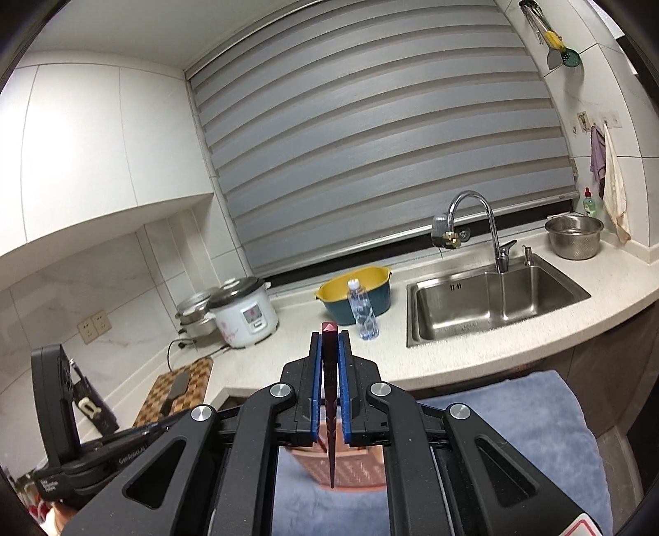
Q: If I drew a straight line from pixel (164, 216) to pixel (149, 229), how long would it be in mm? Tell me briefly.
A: The estimated distance from pixel (149, 229) to pixel (164, 216) is 101 mm.
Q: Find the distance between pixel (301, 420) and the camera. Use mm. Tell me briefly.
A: In camera coordinates, pixel (301, 420) has a depth of 65 mm.
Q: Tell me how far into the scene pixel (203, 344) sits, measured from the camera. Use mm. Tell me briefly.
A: Along the camera's viewing axis, pixel (203, 344) is 1078 mm out.
